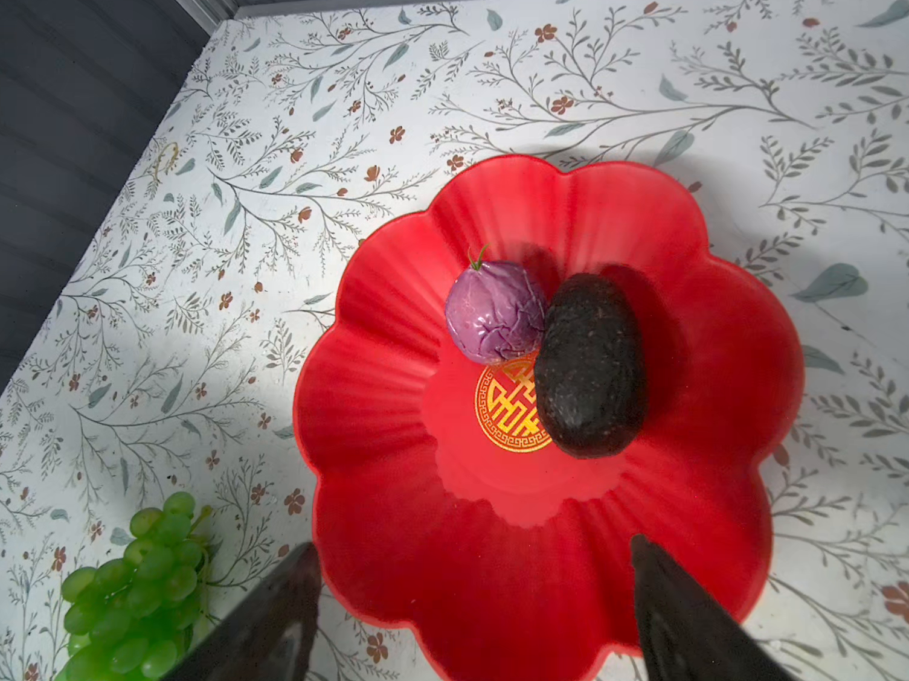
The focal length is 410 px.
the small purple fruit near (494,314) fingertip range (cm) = 13
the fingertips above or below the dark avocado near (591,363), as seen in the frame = below
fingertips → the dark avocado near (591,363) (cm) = 11
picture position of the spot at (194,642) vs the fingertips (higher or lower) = lower
